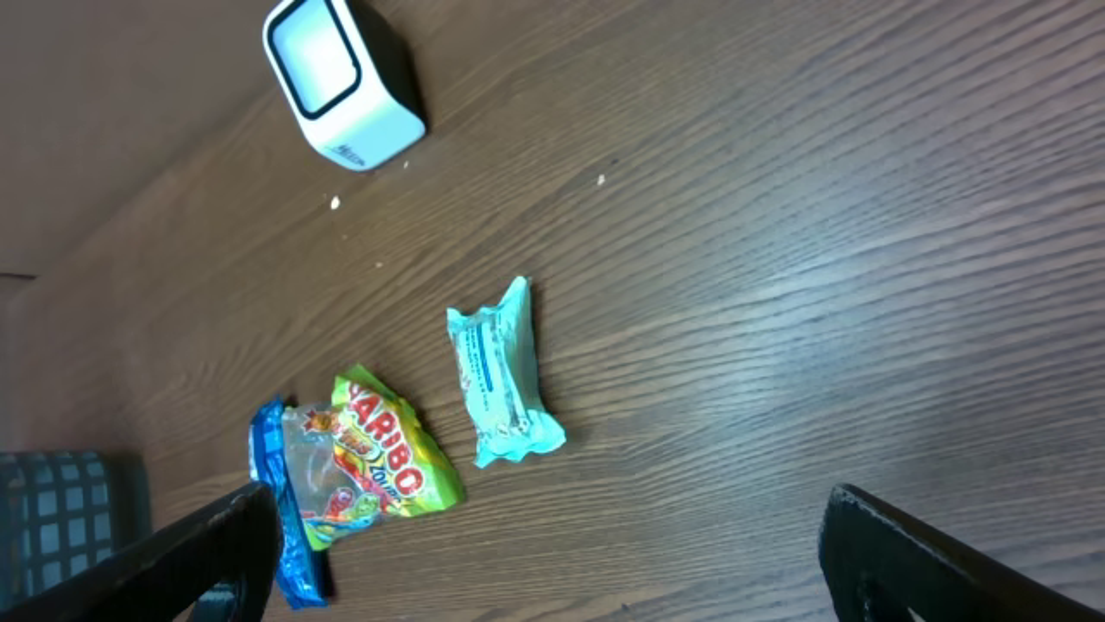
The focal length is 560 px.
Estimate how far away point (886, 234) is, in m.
0.307
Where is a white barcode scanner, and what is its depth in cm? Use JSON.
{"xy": [342, 69], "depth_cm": 43.2}
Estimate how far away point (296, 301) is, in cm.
54.4
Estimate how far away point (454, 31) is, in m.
0.470
